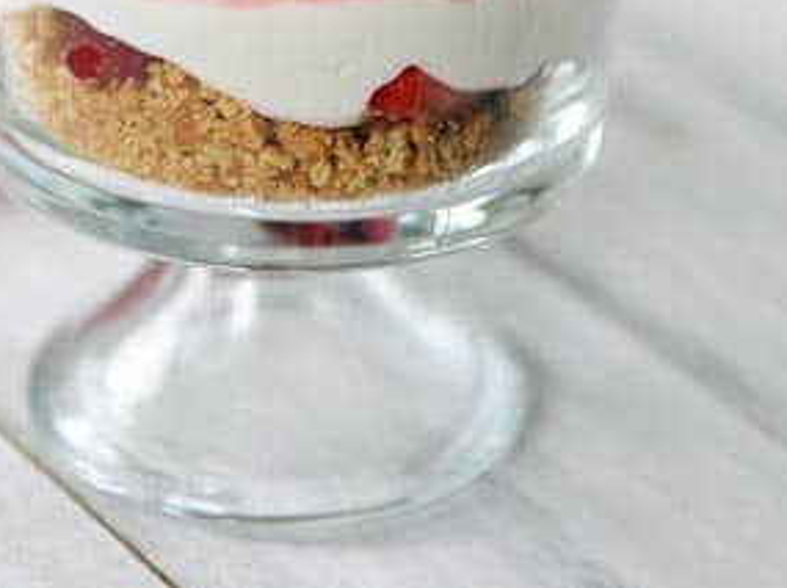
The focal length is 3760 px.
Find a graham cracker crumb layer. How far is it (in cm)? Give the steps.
Location: (236, 133)
Opposite edges: (20, 89), (484, 161)
Apparent size = √((484 − 20)² + (161 − 89)²) = 470 px
True size ≈ 5.9 cm
Distance = focal length × true size ÷ apparent size = 3760 × 5.9 ÷ 470 = 47.2 cm
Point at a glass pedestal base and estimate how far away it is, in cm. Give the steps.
Location: (274, 396)
Opposite edges: (31, 390), (523, 401)
Apparent size = √((523 − 31)² + (401 − 390)²) = 492 px
True size ≈ 6.8 cm
Distance = focal length × true size ÷ apparent size = 3760 × 6.8 ÷ 492 = 52.0 cm
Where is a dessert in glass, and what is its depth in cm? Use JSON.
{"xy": [288, 9], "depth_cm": 45.8}
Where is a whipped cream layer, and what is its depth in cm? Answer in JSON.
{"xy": [271, 9], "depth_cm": 45.9}
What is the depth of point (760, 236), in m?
0.575
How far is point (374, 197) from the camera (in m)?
0.475
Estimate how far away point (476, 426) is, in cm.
52.0
